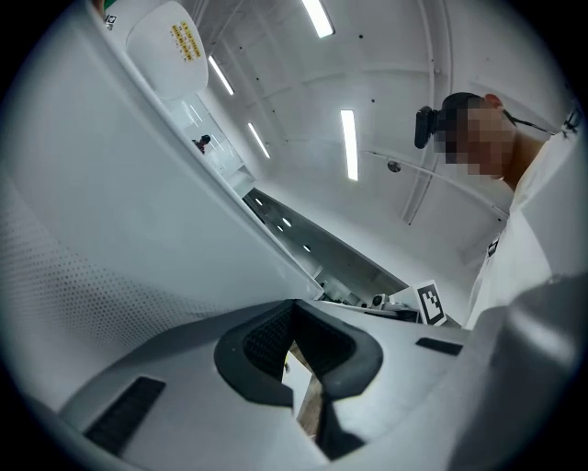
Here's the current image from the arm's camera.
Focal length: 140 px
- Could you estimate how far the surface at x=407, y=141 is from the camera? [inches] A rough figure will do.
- 66in
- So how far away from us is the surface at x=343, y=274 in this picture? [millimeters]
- 5565mm
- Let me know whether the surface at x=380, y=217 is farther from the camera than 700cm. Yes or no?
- no
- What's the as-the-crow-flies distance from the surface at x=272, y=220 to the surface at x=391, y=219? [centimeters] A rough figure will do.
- 455cm
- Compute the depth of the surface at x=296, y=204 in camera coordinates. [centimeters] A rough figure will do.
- 411cm
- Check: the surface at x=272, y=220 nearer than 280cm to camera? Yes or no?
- no
